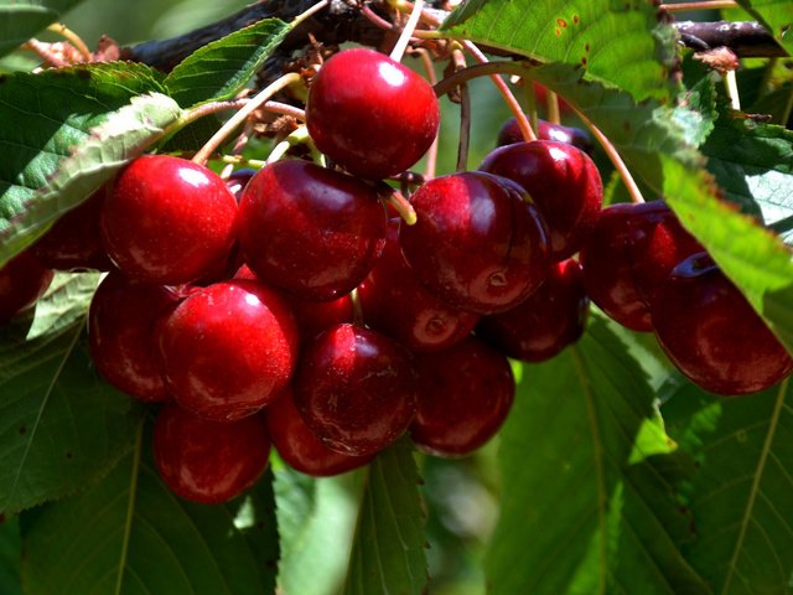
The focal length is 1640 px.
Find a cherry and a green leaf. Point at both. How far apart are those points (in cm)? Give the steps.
Cherry: at (476, 242), depth ≈ 26.7 cm
Green leaf: at (42, 403), depth ≈ 30.7 cm
Difference across the image ≈ 8.2 cm
Depth difference = 30.7 - 26.7 = 4.0 cm
Distance = √(difference across the image² + depth difference²) = √(8.2² + 4.0²) = 9.1 cm
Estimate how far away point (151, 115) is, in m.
0.27
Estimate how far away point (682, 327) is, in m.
0.27
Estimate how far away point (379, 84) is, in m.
0.26
